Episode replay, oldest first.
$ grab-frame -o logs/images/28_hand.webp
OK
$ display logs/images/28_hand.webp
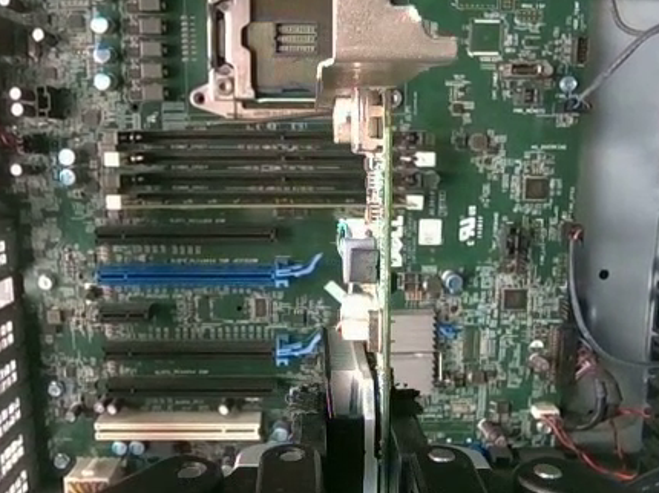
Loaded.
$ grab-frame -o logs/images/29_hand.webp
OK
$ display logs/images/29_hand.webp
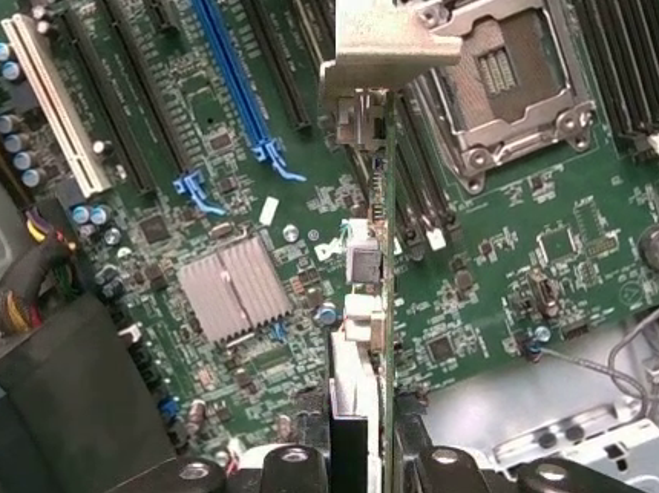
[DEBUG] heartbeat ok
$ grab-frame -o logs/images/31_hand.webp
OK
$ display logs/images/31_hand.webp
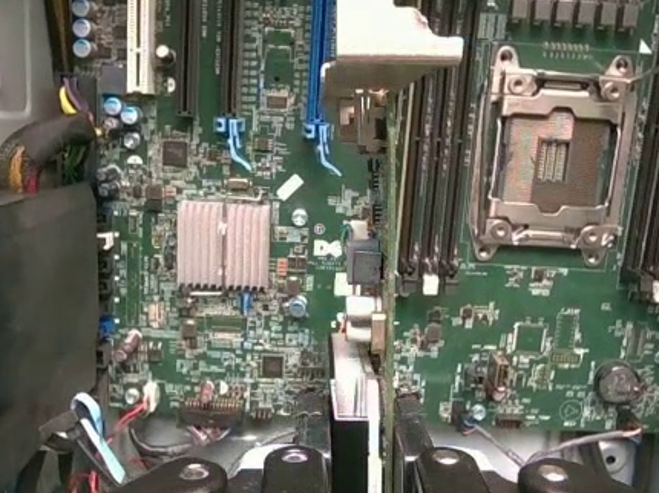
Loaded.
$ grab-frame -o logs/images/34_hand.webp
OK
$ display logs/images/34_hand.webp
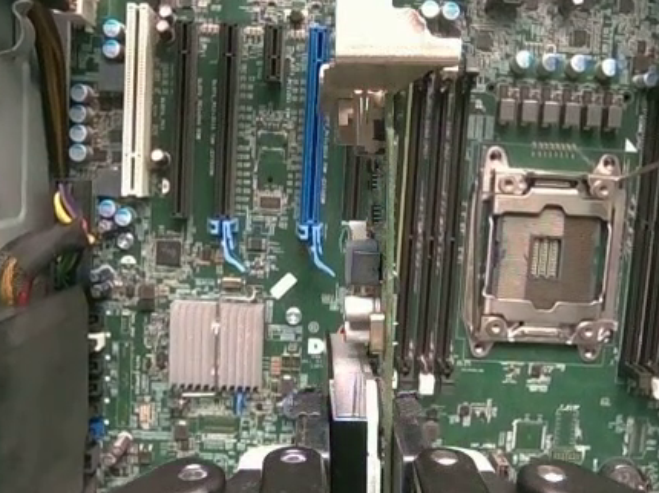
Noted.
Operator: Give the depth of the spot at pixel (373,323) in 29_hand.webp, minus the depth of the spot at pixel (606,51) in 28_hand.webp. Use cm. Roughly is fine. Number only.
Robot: -16
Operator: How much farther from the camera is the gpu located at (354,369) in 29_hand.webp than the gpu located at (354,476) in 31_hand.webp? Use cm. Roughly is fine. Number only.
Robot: 3
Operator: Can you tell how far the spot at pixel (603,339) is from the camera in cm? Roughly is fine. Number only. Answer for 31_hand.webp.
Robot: 32
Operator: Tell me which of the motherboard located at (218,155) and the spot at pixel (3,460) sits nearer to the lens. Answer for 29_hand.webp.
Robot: spot at pixel (3,460)
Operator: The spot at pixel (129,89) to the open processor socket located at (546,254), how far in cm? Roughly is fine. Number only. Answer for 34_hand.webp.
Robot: 21
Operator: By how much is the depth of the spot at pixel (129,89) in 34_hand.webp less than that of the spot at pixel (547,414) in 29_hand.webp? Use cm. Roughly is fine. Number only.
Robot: 8
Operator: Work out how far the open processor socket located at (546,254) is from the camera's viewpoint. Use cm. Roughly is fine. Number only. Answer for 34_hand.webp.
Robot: 29
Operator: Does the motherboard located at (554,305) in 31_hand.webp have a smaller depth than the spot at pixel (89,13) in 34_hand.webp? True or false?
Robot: false
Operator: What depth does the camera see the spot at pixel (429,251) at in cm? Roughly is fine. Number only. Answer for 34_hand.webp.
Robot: 29
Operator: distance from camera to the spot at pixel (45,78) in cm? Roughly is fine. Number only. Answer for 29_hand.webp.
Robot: 27
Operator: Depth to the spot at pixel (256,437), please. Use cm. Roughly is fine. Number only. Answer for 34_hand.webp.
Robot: 30
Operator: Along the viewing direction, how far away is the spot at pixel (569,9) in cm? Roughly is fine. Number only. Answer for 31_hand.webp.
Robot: 28
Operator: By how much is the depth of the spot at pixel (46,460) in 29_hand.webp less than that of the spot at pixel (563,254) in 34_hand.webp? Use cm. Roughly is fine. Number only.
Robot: 10
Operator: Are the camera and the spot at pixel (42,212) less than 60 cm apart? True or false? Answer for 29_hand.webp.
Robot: true
